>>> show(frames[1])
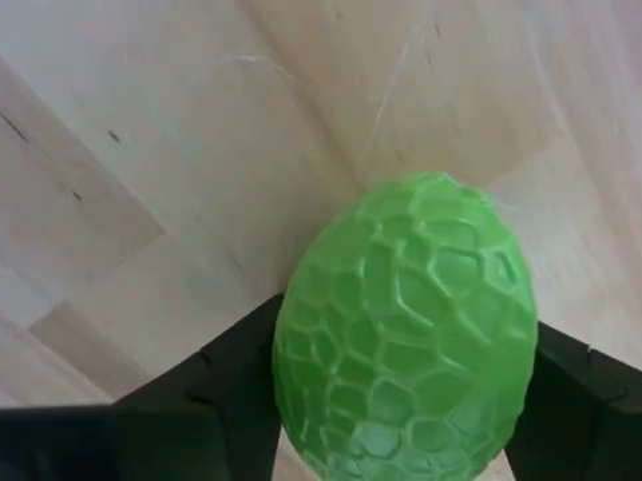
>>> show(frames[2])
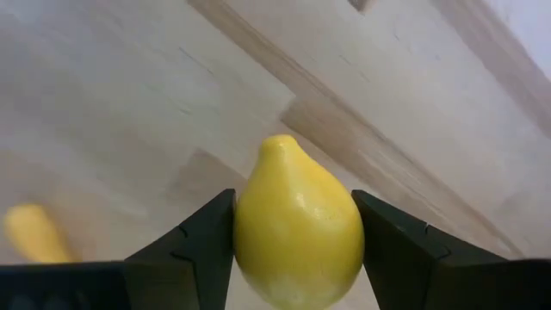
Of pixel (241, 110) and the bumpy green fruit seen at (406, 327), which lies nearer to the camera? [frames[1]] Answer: The bumpy green fruit seen at (406, 327) is nearer.
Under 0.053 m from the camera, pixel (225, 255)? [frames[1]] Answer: nope
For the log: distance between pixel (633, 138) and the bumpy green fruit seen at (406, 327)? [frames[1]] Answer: Somewhere around 0.082 m.
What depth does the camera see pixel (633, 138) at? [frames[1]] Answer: Pixel (633, 138) sits about 0.102 m away.
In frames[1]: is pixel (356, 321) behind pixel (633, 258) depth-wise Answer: nope
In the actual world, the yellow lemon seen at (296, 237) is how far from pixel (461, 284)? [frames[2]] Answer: Just about 0.039 m.
